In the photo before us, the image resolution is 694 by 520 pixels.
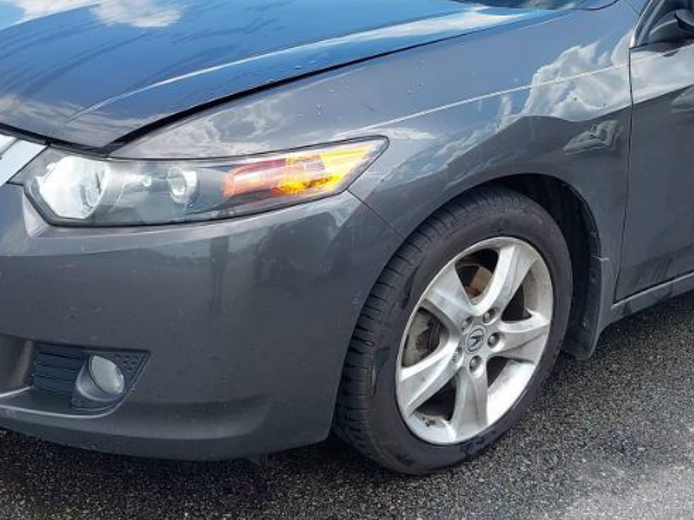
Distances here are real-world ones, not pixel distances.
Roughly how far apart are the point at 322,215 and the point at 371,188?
126 millimetres

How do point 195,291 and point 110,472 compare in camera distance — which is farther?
point 110,472

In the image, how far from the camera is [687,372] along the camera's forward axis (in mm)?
3675

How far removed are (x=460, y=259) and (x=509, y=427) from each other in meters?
0.55

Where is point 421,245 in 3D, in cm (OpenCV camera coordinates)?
(17, -3, 270)

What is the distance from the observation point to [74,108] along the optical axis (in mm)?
2586

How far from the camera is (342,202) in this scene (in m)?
2.55

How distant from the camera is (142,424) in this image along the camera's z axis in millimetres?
2599

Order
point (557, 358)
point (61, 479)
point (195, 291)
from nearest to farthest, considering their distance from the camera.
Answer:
1. point (195, 291)
2. point (61, 479)
3. point (557, 358)

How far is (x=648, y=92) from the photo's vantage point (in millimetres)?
3114

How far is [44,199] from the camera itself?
252cm

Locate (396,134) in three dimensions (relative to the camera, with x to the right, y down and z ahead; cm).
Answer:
(11, -27, 264)

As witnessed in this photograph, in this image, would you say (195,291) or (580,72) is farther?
(580,72)

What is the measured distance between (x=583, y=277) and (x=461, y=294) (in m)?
0.51

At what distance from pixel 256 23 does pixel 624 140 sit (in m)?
0.97

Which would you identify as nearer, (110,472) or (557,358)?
(110,472)

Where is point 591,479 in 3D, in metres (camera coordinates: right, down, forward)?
(0.61, 0.55, 3.09)

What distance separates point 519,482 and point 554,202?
70 cm

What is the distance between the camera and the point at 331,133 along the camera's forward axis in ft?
8.45

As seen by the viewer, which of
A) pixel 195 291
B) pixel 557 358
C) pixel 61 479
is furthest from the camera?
pixel 557 358

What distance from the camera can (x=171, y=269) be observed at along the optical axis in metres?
2.47

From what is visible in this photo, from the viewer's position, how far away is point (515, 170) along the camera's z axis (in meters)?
2.85

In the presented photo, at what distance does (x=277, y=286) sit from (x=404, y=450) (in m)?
0.61
